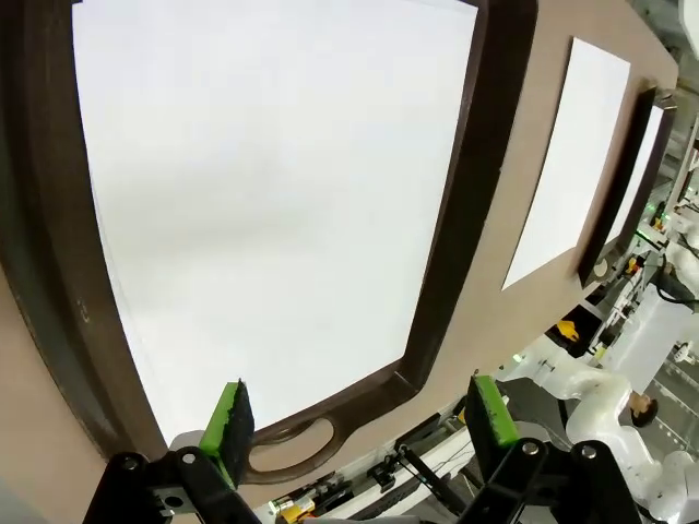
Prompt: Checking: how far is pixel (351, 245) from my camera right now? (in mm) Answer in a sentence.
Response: In this image, the depth of pixel (351, 245) is roughly 241 mm.

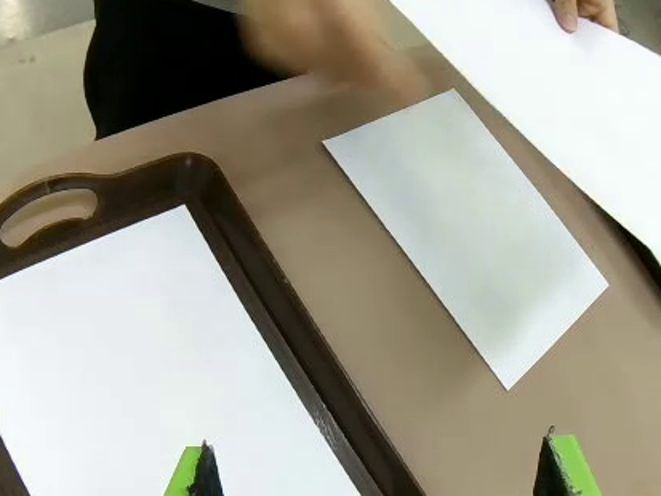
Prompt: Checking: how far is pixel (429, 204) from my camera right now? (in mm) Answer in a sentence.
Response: In this image, the depth of pixel (429, 204) is roughly 569 mm.

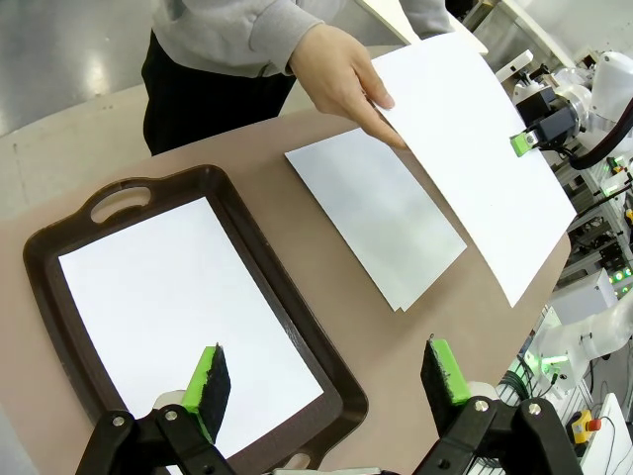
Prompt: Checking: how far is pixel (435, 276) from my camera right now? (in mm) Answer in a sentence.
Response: In this image, the depth of pixel (435, 276) is roughly 569 mm.

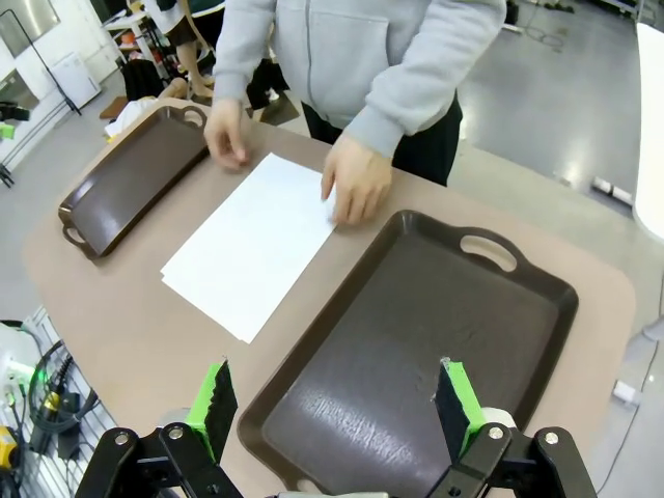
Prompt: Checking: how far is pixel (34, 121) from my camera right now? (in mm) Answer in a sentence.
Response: In this image, the depth of pixel (34, 121) is roughly 2749 mm.

